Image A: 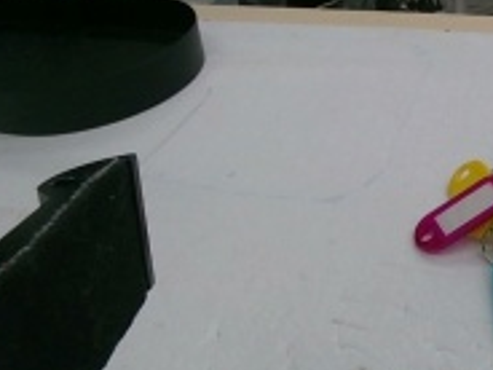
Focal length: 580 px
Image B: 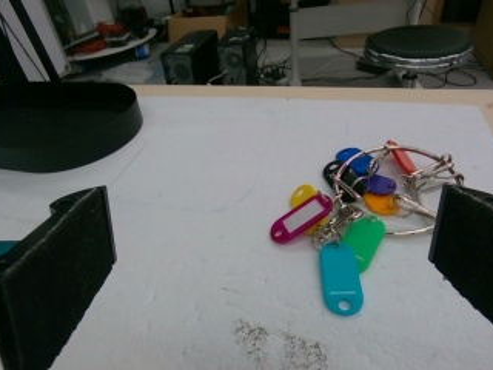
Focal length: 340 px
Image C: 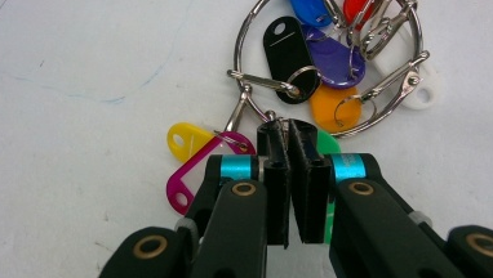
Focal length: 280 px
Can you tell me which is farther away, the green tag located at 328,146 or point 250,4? point 250,4
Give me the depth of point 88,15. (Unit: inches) 6.8
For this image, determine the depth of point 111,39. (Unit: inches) 6.5
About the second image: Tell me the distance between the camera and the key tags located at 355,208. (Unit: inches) 9.2
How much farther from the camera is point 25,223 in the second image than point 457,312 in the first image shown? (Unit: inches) 2.6
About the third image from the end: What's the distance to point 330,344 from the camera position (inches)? 8.2
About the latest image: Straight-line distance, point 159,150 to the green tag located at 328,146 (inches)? 3.2
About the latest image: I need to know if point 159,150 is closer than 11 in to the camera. yes
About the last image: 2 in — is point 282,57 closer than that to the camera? no
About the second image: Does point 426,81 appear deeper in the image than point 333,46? no
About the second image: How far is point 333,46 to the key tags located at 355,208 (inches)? 100.5
